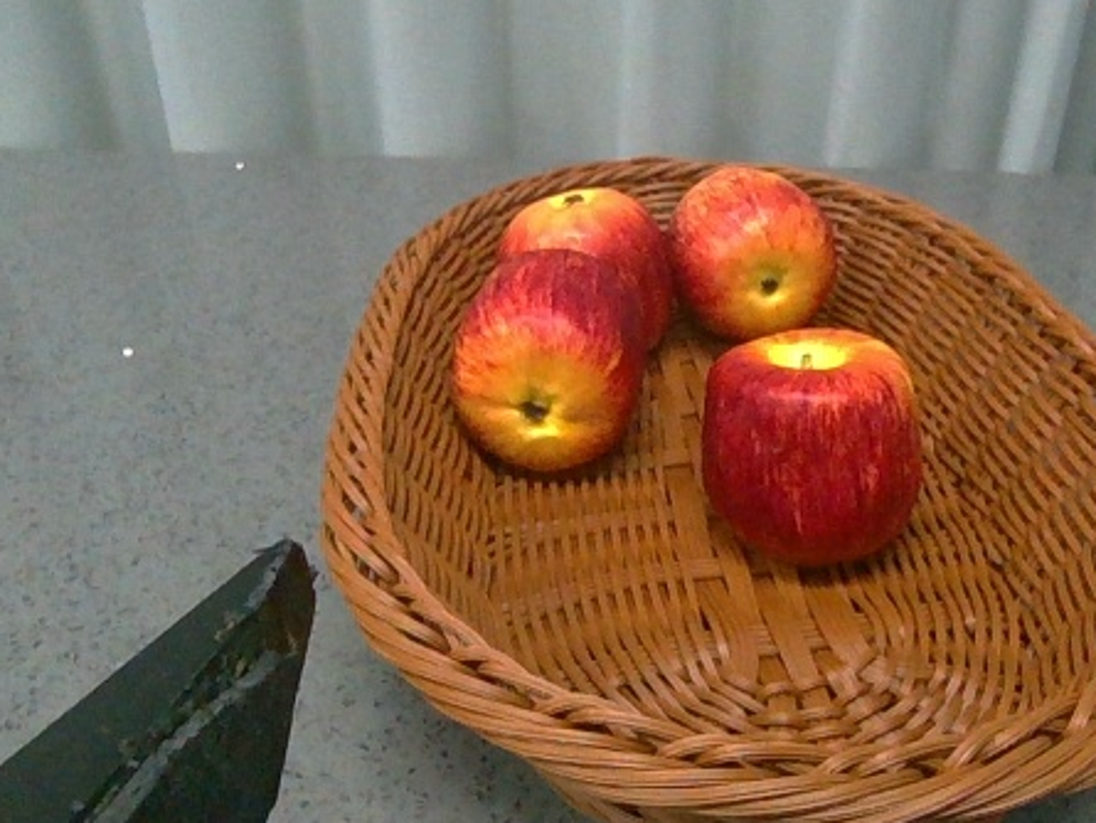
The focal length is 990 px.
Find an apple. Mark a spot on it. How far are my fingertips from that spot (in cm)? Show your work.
Where the fingertips would meet: pixel (706, 556), depth ~ 10.2 cm
Apple: pixel (809, 410), depth ~ 26.8 cm
Forward = object depth - fingertip depth = 26.8 - 10.2 = 16.6 cm
Right of the fingertips ~ 4.3 cm
Down from the fingertips ~ -0.5 cm
Distance = sqrt(forward**2 + right**2 + down**2) = sqrt(16.6**2 + 4.3**2 + (-0.5)**2) = 17.2 cm
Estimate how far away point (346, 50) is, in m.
0.672
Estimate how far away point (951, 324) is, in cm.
37.9
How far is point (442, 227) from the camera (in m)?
0.397
